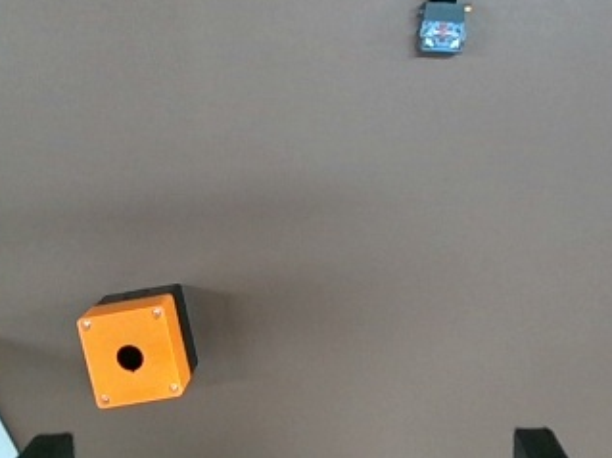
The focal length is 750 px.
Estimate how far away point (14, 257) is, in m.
0.643
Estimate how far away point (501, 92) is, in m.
0.614
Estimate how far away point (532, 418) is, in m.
0.655
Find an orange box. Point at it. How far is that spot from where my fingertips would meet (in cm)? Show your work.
Where the fingertips would meet: pixel (295, 443), depth ≈ 16.4 cm
Orange box: pixel (137, 338), depth ≈ 58.8 cm
Ahead = object depth - fingertip depth = 58.8 - 16.4 = 42.4 cm
Right of the fingertips ≈ -15.3 cm
Down from the fingertips ≈ 7.1 cm
Straight-line distance = √(ahead² + right² + down²) = √(42.4² + (-15.3)² + 7.1²) = 45.6 cm
